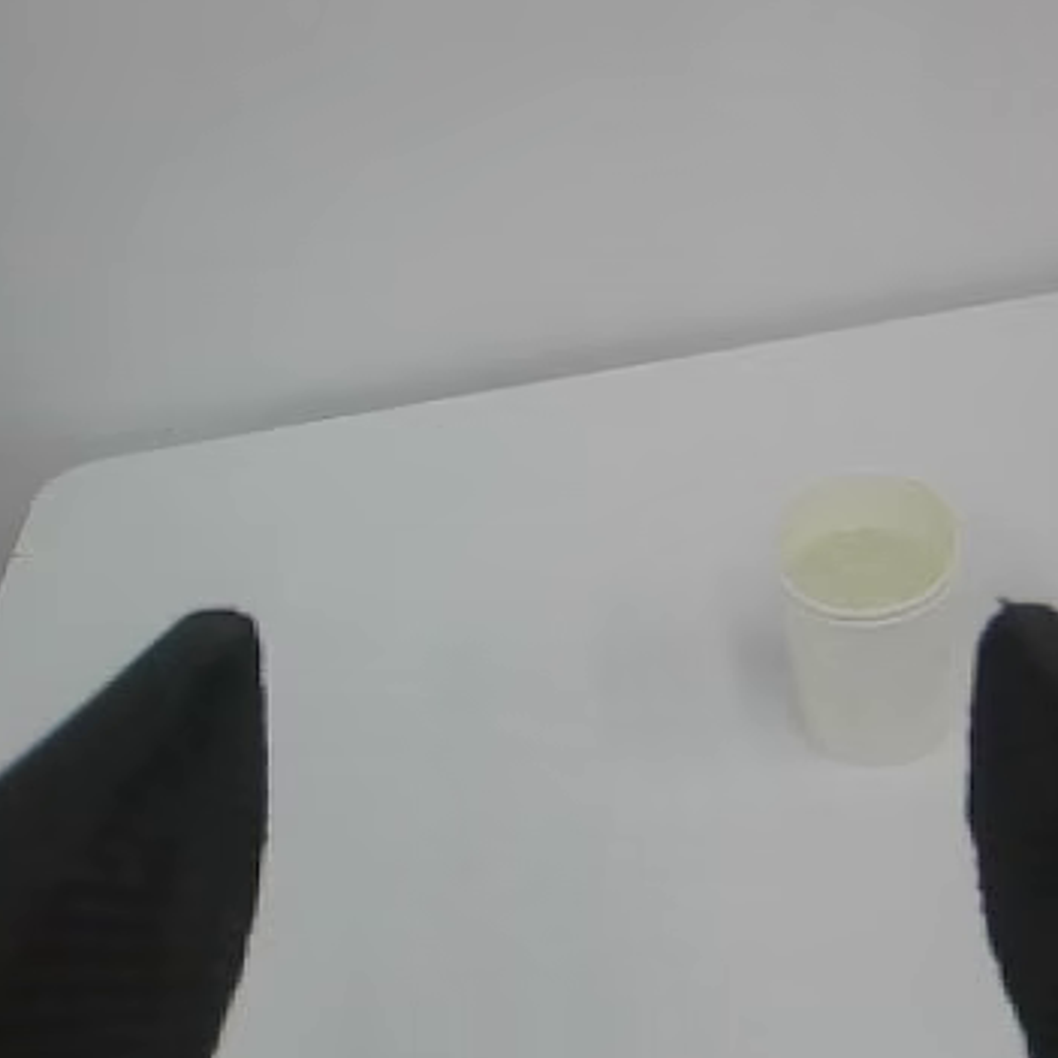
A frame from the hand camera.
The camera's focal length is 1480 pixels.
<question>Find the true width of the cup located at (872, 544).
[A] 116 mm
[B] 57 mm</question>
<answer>B</answer>
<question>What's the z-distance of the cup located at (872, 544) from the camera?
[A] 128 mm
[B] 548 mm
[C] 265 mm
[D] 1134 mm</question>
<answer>B</answer>
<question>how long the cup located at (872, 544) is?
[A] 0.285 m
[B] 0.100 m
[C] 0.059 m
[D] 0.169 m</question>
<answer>B</answer>
